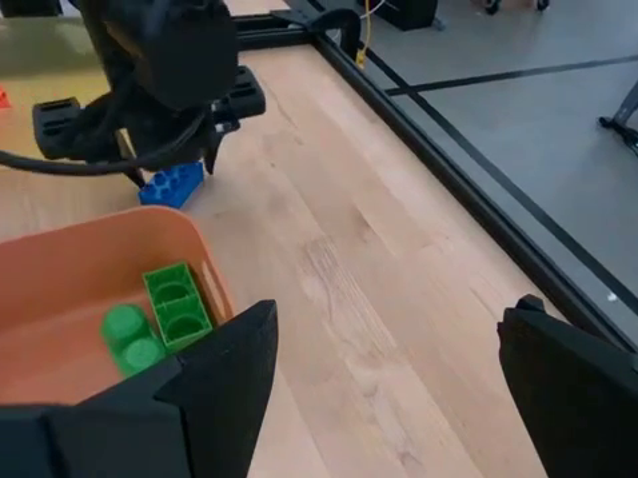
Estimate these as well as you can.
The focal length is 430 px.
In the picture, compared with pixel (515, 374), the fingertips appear higher.
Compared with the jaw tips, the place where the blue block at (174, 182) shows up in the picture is higher.
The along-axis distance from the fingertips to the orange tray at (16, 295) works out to 0.162 metres.
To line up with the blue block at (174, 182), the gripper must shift left.
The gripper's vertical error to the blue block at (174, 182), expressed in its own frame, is 0.034 metres down.
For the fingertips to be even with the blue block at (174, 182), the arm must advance 0.303 metres.
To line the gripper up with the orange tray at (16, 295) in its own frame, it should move 0.232 metres to the left and 0.080 metres down.
